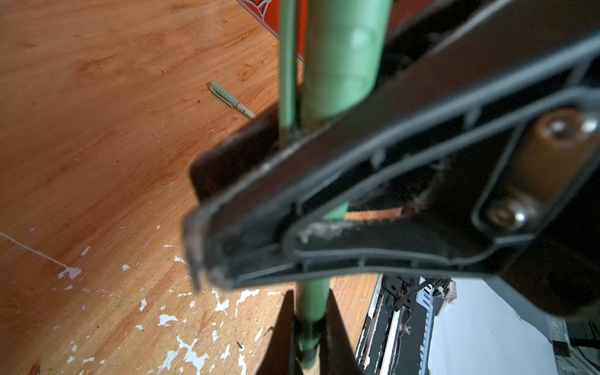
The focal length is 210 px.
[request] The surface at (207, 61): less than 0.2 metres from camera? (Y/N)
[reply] N
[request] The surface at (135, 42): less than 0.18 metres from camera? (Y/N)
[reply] N
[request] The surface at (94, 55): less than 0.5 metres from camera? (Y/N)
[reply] Y
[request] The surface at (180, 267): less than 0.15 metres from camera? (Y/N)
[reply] N
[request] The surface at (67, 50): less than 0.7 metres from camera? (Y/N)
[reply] Y
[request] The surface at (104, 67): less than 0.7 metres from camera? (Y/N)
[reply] Y
